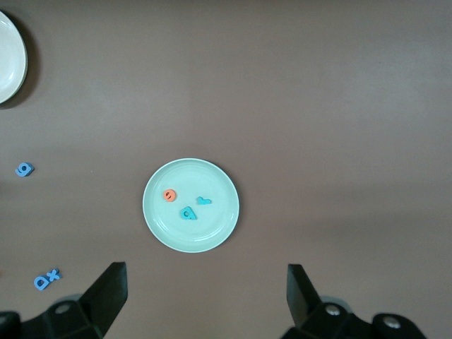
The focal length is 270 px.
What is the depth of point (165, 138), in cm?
57.0
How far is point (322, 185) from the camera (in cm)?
56.9
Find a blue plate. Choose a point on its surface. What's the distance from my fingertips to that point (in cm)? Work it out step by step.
Where the fingertips would meet: at (209, 270), depth ≈ 16.4 cm
Blue plate: at (192, 224), depth ≈ 58.3 cm
Forward = object depth - fingertip depth = 58.3 - 16.4 = 41.9 cm
Right of the fingertips ≈ -6.4 cm
Down from the fingertips ≈ 5.4 cm
Straight-line distance = sqrt(forward^2 + right^2 + down^2) = sqrt(41.9^2 + (-6.4)^2 + 5.4^2) = 42.7 cm
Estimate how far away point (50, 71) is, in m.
0.562
